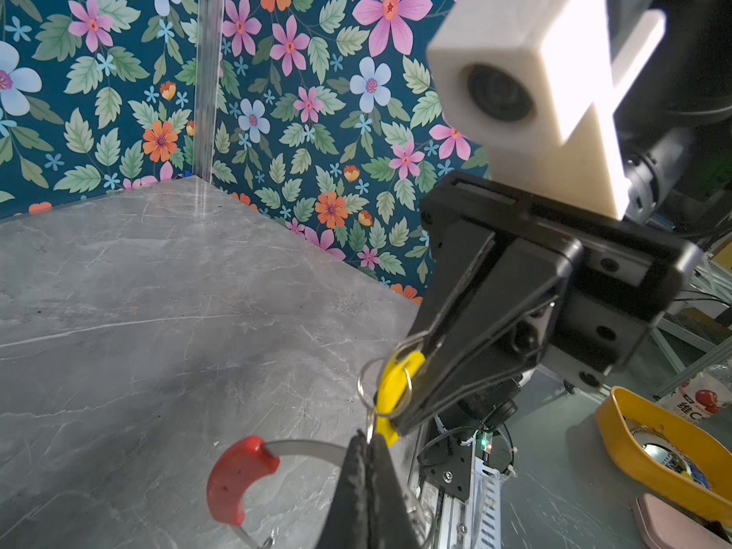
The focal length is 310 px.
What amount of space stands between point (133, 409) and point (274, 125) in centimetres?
59.6

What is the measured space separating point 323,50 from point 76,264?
0.556 metres

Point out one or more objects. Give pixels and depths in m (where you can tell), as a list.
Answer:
- red sleeve [235,479]: 0.118 m
- yellow key tag [400,376]: 0.107 m
- keyring [310,447]

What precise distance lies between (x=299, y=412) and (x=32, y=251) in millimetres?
456

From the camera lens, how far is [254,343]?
475mm

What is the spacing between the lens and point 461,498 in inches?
15.52

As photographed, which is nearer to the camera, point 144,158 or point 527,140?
point 527,140

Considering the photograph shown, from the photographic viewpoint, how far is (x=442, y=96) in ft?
0.284

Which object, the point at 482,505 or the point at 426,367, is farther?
the point at 482,505

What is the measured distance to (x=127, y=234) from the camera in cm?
55.0

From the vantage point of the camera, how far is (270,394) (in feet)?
1.390

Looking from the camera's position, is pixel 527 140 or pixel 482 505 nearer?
pixel 527 140

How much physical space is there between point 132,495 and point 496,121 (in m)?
0.414

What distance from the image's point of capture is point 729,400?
0.591 meters

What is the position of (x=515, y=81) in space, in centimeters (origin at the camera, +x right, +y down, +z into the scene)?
(3.4, -4.1, 6.9)

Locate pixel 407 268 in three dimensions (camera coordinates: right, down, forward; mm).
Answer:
(101, -12, 754)

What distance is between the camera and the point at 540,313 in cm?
12.1

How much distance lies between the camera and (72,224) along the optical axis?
52.5 centimetres
